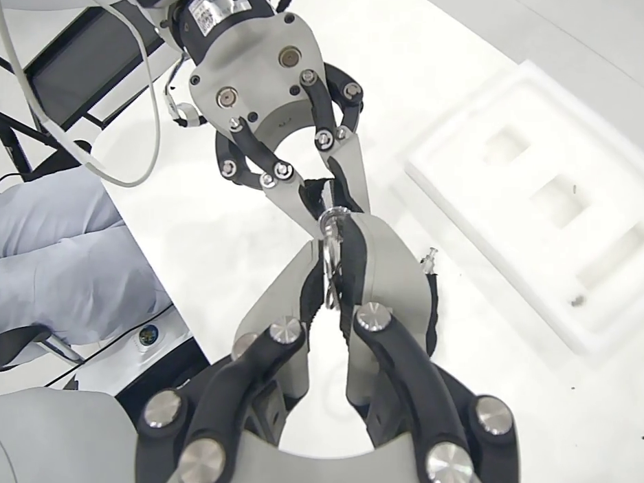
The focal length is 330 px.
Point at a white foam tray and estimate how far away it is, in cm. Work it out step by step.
Position in the image: (585, 226)
Opposite edges: (495, 266), (628, 141)
Size in pixels = sqrt((628 - 495)**2 + (266 - 141)**2) = 183 px
Actual size ~ 21.9 cm
Distance from the camera = focal length * actual size / size in pixels = 330 * 21.9 / 183 = 39.5 cm
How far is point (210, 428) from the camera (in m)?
0.062
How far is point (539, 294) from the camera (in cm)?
35.8
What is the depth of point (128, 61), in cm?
88.8
